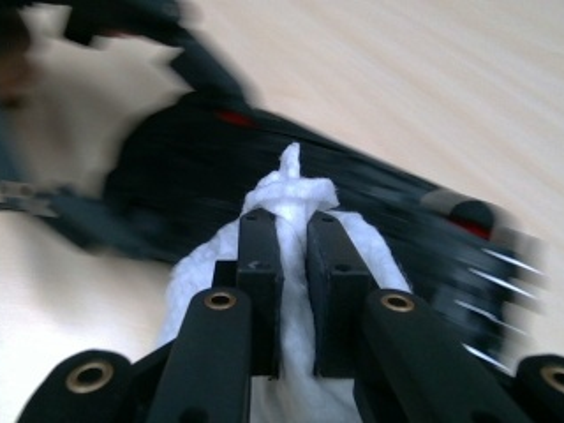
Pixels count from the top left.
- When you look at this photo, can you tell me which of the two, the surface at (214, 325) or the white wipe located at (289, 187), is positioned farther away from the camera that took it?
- The white wipe located at (289, 187)
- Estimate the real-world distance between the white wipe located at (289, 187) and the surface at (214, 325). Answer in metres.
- 0.045 metres
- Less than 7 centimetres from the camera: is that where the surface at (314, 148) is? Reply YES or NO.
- NO
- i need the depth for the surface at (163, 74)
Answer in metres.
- 0.207 metres
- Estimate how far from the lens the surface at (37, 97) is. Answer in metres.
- 0.186 metres
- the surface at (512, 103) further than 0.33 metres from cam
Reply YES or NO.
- NO
